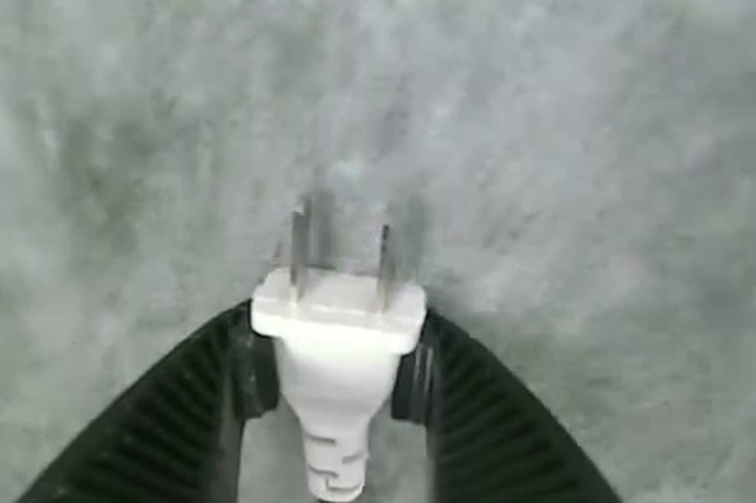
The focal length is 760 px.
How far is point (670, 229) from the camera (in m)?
0.112
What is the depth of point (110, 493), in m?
0.084
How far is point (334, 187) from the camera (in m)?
0.110
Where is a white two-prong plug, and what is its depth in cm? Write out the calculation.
Location: (340, 328)
Endpoints: (251, 325), (394, 378)
Size in pixels = sqrt((394 - 251)^2 + (378 - 325)^2) = 153 px
Real size ≈ 2.2 cm
Depth = focal length * real size / size in pixels = 760 * 2.2 / 153 = 10.9 cm
